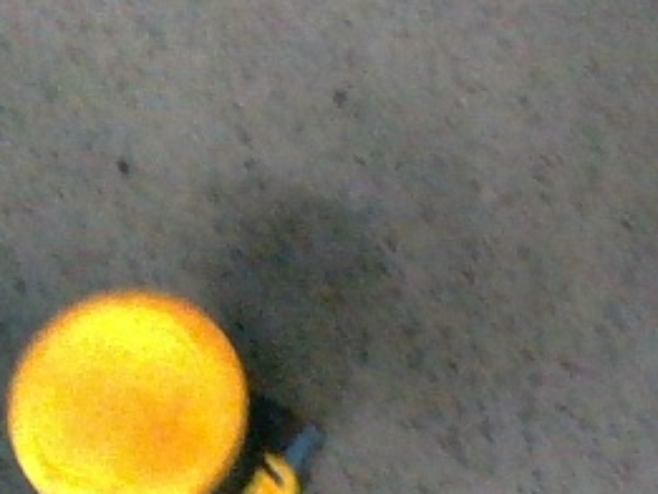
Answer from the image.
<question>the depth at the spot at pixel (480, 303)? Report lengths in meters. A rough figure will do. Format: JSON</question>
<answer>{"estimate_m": 0.23}</answer>
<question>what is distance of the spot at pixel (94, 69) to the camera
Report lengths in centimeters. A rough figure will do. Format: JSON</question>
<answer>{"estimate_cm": 26}</answer>
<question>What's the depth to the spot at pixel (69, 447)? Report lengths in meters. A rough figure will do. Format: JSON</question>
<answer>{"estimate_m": 0.16}</answer>
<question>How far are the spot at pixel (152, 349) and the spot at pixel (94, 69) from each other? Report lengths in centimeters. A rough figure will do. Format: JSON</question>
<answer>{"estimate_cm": 12}</answer>
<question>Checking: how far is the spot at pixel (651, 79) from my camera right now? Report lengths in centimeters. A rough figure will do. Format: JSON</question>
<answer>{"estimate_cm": 24}</answer>
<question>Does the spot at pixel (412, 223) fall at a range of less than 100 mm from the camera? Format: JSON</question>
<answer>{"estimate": false}</answer>
